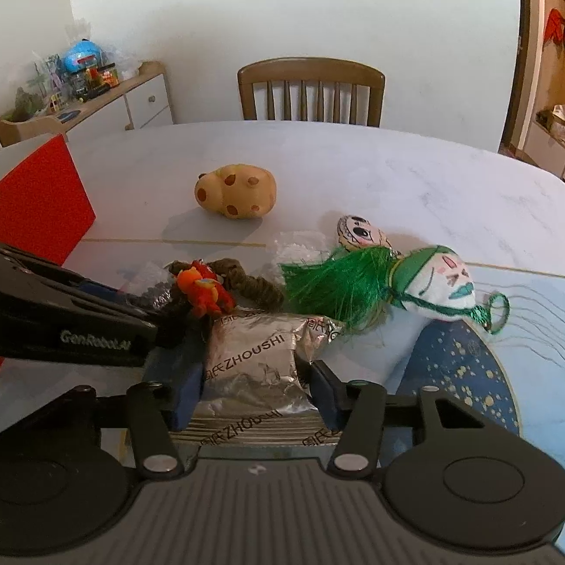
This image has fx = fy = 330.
Is the 0.09m opening of the gripper too small for the small spotted toy animal at column 236, row 191?
A. No B. Yes
-> A.
Relative to where the silver foil packet at column 258, row 356 is, is the small spotted toy animal at column 236, row 191 closer to the lens or farther from it?
A. closer B. farther
-> B.
Moving the silver foil packet at column 258, row 356 toward the small spotted toy animal at column 236, row 191: up or down, as seen in the picture?
A. up B. down
-> A.
